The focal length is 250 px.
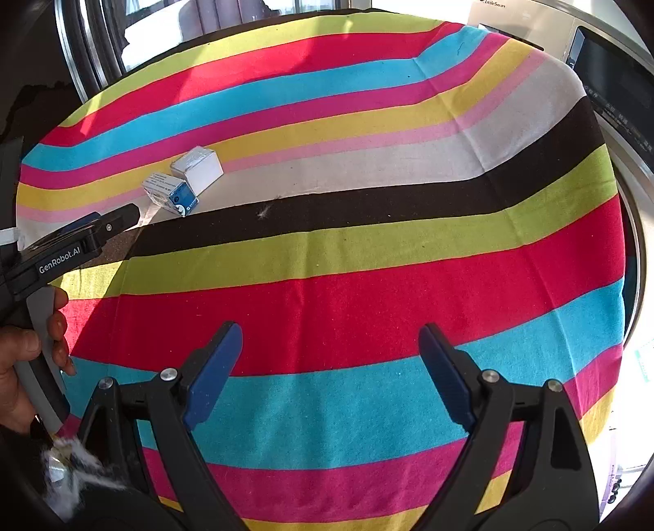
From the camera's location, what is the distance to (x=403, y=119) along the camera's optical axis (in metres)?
0.27

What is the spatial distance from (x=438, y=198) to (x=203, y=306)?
22.2cm

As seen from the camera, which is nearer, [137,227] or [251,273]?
[251,273]

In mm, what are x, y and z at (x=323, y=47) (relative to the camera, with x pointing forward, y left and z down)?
(292, 13, -315)

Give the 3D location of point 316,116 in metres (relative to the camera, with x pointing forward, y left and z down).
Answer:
(0.287, 0.020, -0.174)

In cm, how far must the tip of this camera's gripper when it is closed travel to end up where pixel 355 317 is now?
3.5

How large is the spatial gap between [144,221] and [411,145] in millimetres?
314

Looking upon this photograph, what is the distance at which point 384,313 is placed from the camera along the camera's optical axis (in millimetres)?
161

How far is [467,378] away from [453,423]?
0.09 metres

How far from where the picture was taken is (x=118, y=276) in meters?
0.19

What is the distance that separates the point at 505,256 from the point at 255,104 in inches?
14.08

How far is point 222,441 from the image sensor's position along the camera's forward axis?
0.374ft

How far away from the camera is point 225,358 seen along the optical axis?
0.09m

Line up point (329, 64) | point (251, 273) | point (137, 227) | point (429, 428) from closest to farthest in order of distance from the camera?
point (429, 428) < point (251, 273) < point (137, 227) < point (329, 64)

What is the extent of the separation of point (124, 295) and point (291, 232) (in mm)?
175

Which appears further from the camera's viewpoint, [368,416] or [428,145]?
[428,145]

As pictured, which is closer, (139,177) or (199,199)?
(199,199)

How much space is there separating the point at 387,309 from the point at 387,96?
277 millimetres

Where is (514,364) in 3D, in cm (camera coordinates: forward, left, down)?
(13.0, -12.9, 7.9)

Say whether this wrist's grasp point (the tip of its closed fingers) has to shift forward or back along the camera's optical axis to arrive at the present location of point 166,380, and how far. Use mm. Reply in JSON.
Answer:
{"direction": "back", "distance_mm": 66}

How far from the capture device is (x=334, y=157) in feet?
0.83

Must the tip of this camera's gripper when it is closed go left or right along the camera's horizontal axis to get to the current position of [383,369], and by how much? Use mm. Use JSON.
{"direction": "right", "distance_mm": 30}

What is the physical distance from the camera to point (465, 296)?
163 millimetres

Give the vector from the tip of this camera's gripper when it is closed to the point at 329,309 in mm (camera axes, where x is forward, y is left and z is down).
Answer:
(36, 3, 1)

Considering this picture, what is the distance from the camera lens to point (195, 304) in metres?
0.17

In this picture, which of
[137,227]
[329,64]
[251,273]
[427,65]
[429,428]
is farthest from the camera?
[329,64]

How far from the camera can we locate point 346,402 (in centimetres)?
13.0
